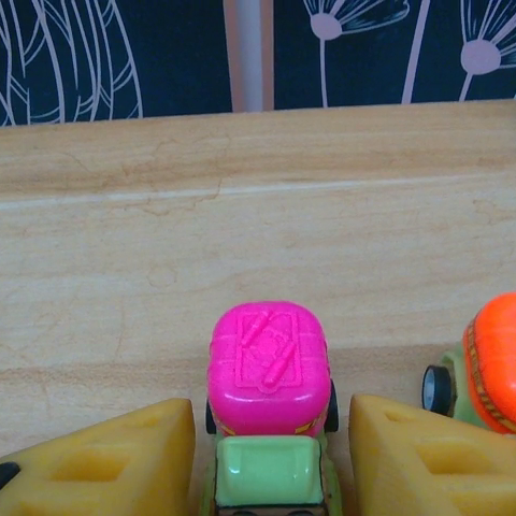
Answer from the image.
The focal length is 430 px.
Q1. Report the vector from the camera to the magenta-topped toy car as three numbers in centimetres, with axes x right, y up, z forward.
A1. [0.1, -2.0, 8.4]

